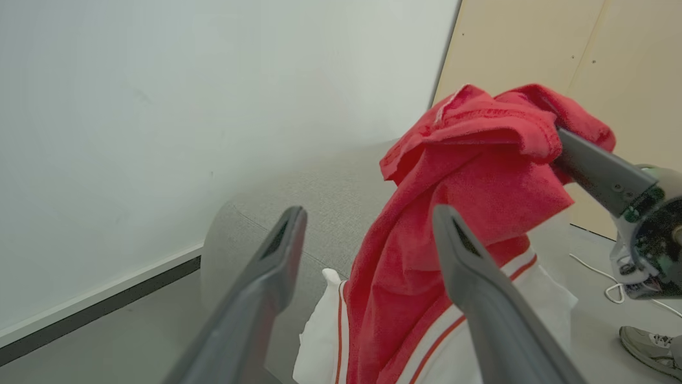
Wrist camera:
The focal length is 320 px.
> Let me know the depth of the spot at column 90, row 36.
46.7 cm or so.
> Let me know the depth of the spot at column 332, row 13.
83.6 cm or so.
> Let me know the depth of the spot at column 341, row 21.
87.8 cm or so.
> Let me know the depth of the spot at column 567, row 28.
124.8 cm or so.
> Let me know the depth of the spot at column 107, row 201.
57.9 cm or so.
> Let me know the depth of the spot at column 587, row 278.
106.6 cm or so.
